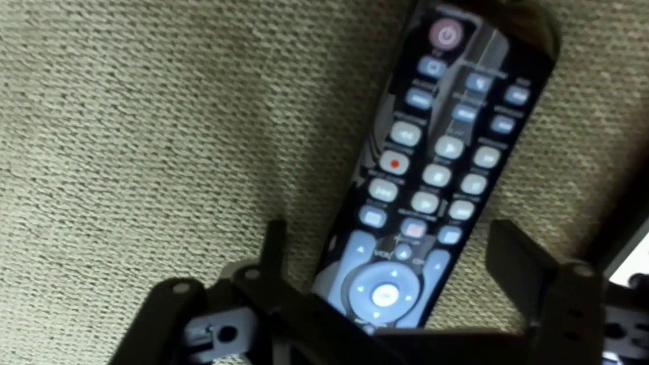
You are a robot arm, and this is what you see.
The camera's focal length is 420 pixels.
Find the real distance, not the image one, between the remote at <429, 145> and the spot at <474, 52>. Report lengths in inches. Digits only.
1.2

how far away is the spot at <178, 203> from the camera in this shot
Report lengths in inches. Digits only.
6.1

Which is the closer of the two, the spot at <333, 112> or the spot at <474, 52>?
spot at <474, 52>

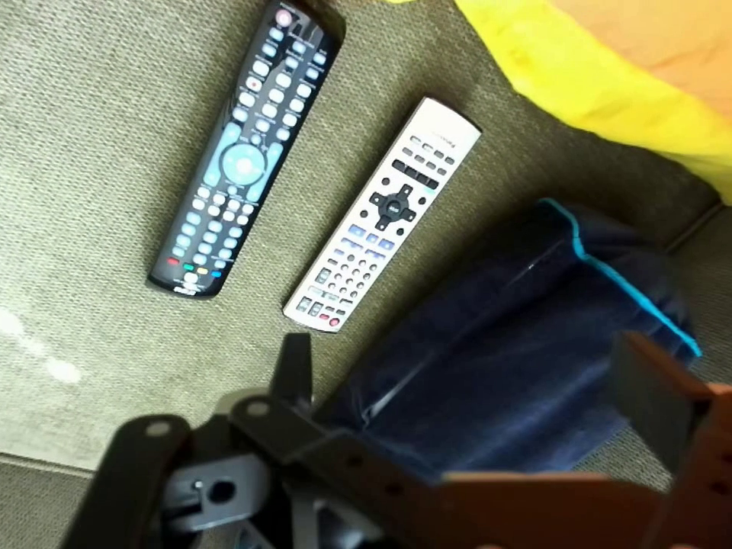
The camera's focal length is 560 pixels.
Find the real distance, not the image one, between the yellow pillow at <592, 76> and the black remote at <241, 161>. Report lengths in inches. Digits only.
8.9

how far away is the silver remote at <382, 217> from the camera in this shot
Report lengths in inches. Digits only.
15.5

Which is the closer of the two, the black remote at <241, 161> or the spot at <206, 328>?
black remote at <241, 161>

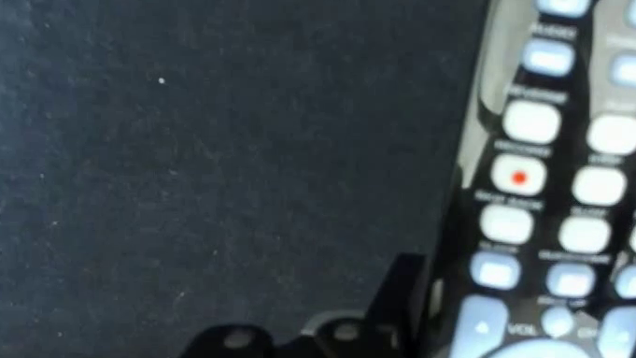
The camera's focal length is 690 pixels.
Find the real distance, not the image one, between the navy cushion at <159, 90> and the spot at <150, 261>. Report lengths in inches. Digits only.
2.2

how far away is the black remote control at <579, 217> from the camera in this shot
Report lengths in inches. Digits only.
4.6

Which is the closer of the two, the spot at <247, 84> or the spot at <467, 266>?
spot at <467, 266>

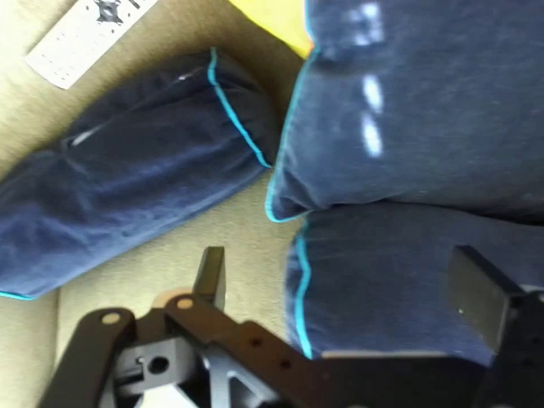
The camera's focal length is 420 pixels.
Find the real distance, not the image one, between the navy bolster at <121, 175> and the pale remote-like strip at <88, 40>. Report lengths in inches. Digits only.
6.3

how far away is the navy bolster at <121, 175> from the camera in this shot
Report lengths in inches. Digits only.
18.8

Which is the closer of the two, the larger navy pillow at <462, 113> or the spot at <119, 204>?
larger navy pillow at <462, 113>

